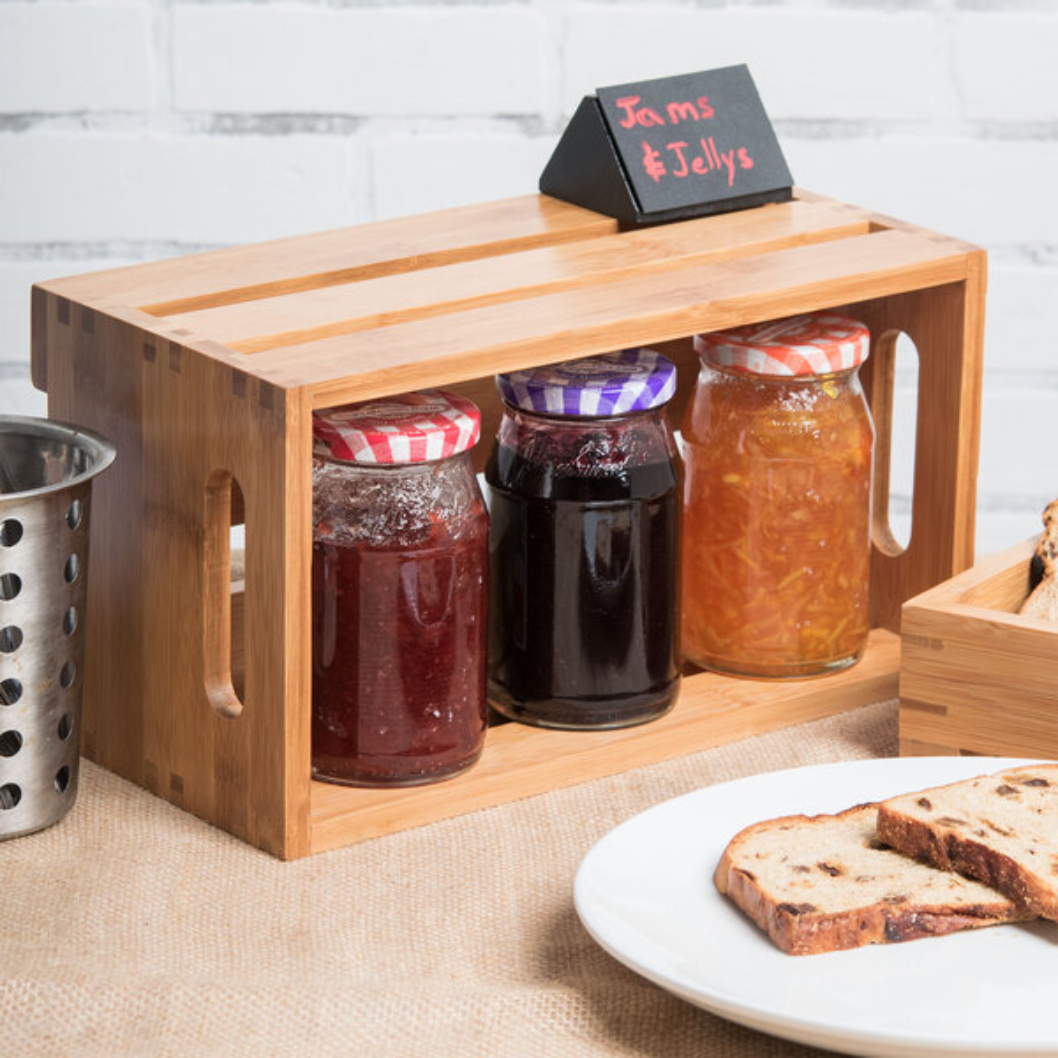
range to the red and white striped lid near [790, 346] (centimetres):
121.7
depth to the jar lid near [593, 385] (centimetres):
116.8
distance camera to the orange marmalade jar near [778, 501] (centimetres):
123.5
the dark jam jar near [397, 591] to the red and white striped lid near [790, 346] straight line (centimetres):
19.6
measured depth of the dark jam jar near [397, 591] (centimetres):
112.5
